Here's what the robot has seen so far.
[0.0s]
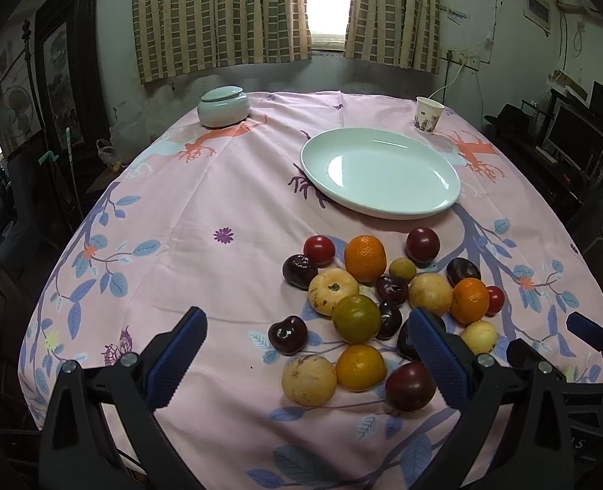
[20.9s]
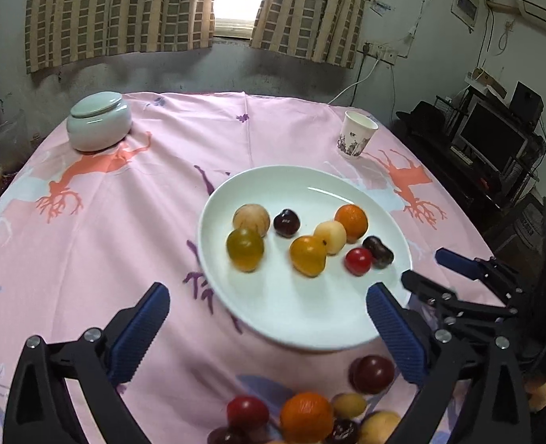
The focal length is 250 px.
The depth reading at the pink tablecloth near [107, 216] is 263 millimetres.
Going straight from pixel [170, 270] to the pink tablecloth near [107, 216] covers 123 millimetres.
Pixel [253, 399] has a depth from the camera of 155 millimetres.
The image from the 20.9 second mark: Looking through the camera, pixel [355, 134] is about 430 millimetres away.
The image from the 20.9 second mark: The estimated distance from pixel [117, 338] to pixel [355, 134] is 470 millimetres.
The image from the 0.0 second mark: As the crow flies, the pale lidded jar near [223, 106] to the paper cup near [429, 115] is 489 millimetres.
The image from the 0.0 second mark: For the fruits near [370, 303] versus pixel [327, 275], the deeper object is pixel [327, 275].
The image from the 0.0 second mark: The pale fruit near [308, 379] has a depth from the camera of 152 millimetres.
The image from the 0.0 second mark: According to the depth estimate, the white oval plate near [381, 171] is 377 millimetres from the camera.
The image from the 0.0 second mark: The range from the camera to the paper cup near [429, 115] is 466 millimetres.
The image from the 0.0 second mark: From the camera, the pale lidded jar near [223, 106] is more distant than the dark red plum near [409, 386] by 356 millimetres.
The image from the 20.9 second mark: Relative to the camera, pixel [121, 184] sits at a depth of 305 millimetres.
